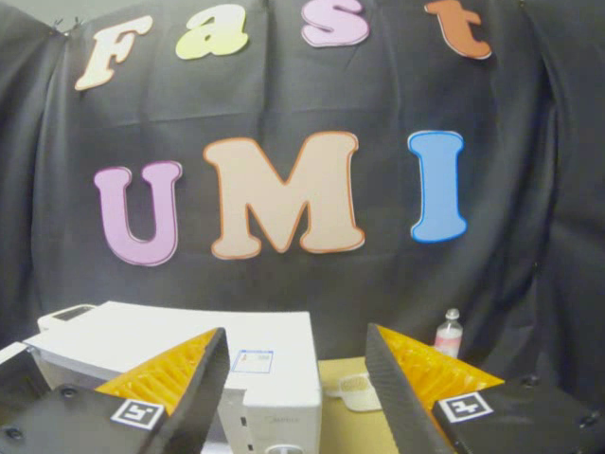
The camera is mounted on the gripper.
Distance between the spot at pixel (120, 294) and the spot at pixel (297, 135) please
A) 0.671 m B) 1.125 m C) 0.400 m
-> A
What distance separates the spot at pixel (44, 110) from the camera?
A) 0.455 m B) 0.990 m C) 0.671 m D) 1.459 m
-> C
Give me the direct distance from the spot at pixel (428, 263) to the spot at pixel (44, 110).
A) 2.715 m B) 0.614 m C) 5.708 m D) 1.291 m
-> D
How far would I have to move to get from the spot at pixel (260, 207) to the spot at pixel (40, 224) in a straight line?
A) 0.078 m B) 0.164 m C) 0.725 m D) 0.344 m
-> C
Distance of the spot at pixel (260, 207) from the lens?
A) 1.498 m B) 0.697 m C) 2.195 m D) 1.022 m
-> B
the depth at the spot at pixel (428, 263)?
A) 1.342 m B) 4.756 m C) 2.527 m D) 0.713 m
-> D
Please tell me the depth of the spot at pixel (185, 136) as seen from the camera.
A) 1.189 m B) 0.400 m C) 0.690 m D) 0.232 m
-> C
Distance of the spot at pixel (297, 135) from the lens?
A) 0.684 m B) 0.325 m
-> A
